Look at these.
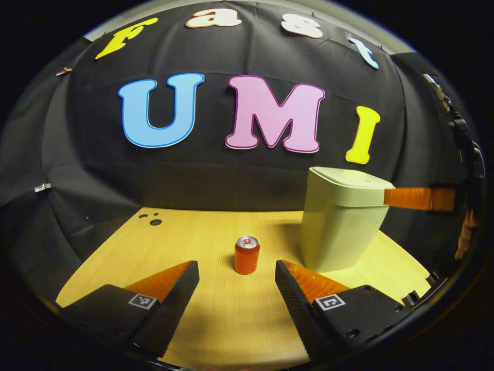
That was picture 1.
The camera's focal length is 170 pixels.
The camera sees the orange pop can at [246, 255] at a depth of 353 millimeters.
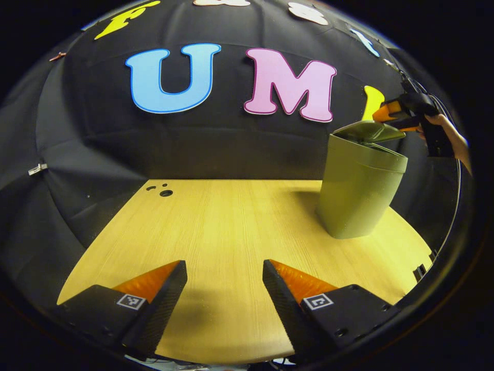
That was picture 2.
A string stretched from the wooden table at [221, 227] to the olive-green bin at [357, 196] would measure 365 millimeters.
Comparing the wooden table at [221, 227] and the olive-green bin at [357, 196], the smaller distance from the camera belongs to the olive-green bin.
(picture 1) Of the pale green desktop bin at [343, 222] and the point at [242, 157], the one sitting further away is the point at [242, 157].
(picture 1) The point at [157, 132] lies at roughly 504 millimeters from the camera.
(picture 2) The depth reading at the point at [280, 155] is 649 millimeters.
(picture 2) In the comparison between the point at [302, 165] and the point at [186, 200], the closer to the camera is the point at [186, 200].
